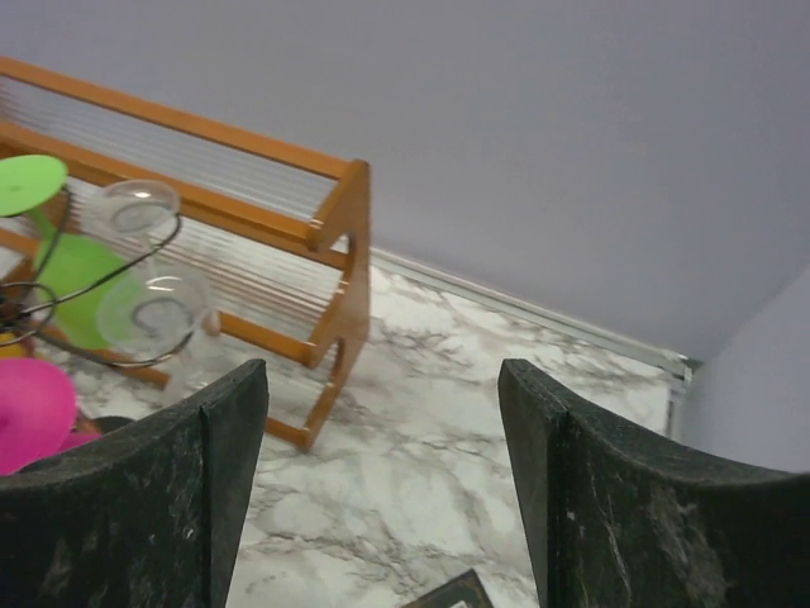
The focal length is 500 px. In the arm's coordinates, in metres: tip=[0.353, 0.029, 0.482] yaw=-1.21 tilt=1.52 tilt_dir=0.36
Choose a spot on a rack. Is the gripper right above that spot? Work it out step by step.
Rack: at (274, 212)
Spot straight below the gripper: (373, 588)
Error right in the picture ≈ -0.100 m
Error up in the picture ≈ 0.270 m
Picture right, in the arm's axes = (cos(yaw), sin(yaw)) = (cos(-1.21), sin(-1.21)) = (0.353, -0.936)
Picture up, in the arm's axes = (-sin(yaw), cos(yaw)) = (0.936, 0.353)
Move = error right · picture right + error up · picture up = -0.100 · (0.353, -0.936) + 0.270 · (0.936, 0.353) = (0.217, 0.189) m
New position = tip + move = (0.353, 0.029) + (0.217, 0.189) = (0.570, 0.218) m
Length of the move = √(0.217² + 0.189²) = 0.288 m
Lined up (within 0.02 m)? 0.288 ≥ 0.02, so no
